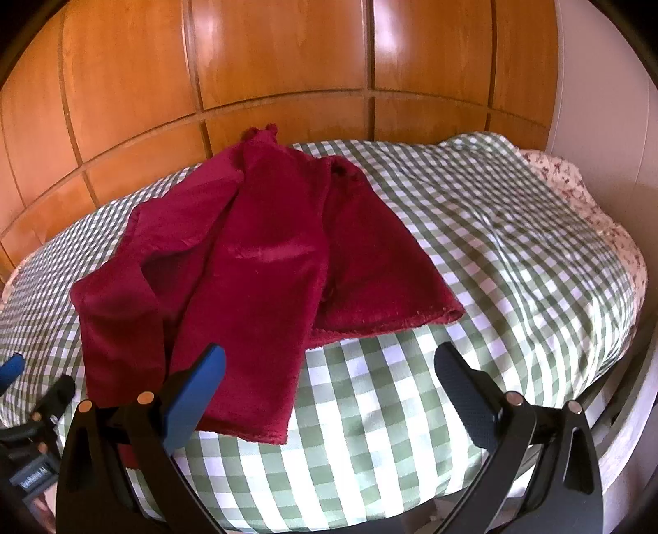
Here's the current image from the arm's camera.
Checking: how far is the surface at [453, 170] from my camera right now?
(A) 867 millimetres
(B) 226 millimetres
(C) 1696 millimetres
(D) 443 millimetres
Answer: D
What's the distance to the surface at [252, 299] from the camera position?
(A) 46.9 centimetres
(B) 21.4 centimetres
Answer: B
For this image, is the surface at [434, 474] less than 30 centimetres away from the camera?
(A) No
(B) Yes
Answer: B
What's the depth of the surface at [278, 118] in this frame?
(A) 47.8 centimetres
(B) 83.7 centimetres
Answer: A
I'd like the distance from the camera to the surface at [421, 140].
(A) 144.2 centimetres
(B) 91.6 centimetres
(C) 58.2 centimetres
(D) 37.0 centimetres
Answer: C
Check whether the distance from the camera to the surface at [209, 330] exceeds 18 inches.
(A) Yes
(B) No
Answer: B
